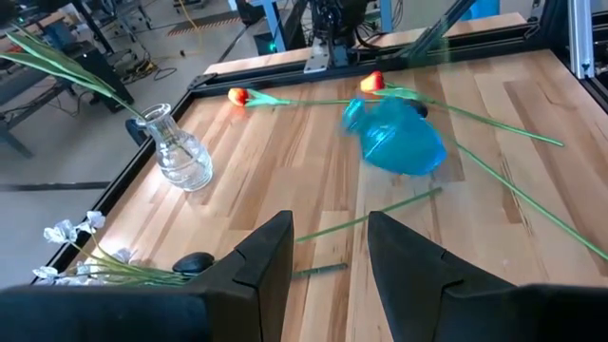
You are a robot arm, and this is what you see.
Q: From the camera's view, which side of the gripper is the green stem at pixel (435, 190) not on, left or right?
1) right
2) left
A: 2) left
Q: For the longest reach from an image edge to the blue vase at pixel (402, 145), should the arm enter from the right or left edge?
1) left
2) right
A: 1) left
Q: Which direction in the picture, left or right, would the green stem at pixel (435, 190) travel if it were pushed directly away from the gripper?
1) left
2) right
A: 2) right
